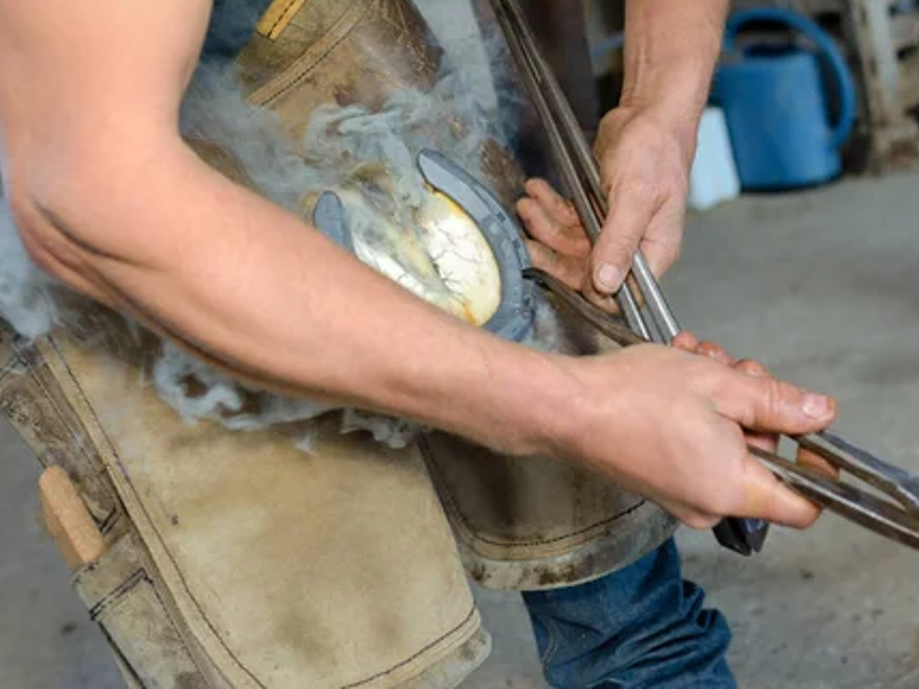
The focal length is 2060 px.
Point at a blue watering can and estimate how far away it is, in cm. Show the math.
Location: (782, 105)
Opposite edges: (770, 9), (795, 187)
Size in the image = √((795 - 770)² + (187 - 9)²) = 180 px
Physical size ≈ 32.0 cm
Depth = focal length · physical size / size in the image = 2060 · 32.0 / 180 = 366.2 cm
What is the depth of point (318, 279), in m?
1.16
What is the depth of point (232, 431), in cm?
138.0
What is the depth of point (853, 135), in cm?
371.1
